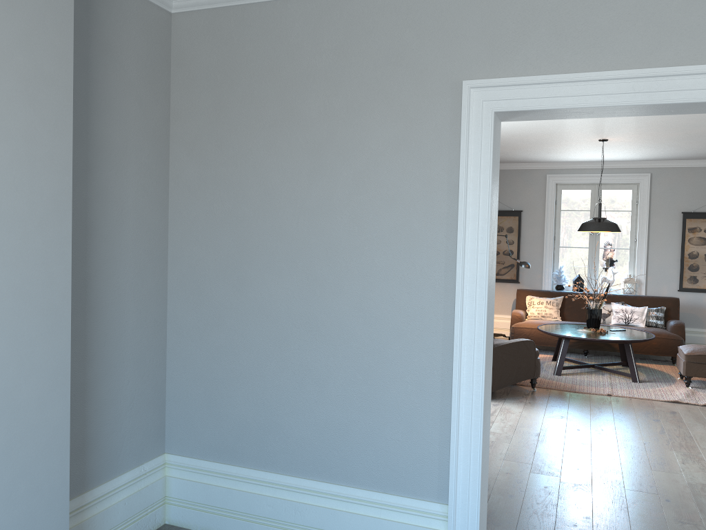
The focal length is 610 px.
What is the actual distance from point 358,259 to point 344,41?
1.01m

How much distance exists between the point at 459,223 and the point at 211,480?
5.93 feet

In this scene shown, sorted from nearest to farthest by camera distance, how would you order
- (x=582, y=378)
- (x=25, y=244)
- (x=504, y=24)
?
(x=25, y=244)
(x=504, y=24)
(x=582, y=378)

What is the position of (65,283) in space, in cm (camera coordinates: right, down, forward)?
(-105, 8, 223)

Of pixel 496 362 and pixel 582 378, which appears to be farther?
pixel 582 378

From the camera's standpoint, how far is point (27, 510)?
6.93ft

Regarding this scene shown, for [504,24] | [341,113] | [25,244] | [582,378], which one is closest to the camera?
[25,244]

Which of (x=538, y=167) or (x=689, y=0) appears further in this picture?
(x=538, y=167)

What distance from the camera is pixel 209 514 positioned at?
311 centimetres

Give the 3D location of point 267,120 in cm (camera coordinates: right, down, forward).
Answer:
(-42, -68, 298)

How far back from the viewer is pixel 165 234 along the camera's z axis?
3.18 metres

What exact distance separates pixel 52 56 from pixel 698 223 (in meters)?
8.80

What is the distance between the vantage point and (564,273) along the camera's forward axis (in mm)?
9383

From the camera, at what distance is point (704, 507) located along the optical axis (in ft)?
11.7

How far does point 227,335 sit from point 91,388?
26.4 inches

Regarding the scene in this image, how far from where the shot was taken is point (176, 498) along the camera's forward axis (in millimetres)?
3185

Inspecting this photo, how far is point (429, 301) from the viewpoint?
2711mm

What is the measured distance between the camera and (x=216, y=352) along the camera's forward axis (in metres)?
3.12

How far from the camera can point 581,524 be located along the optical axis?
3.32 metres

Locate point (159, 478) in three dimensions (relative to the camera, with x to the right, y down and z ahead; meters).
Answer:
(-1.00, 1.12, 3.16)

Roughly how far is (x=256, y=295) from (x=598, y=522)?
2.24m

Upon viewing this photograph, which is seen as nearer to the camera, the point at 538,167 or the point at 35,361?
the point at 35,361

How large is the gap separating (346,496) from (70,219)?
1.71 m
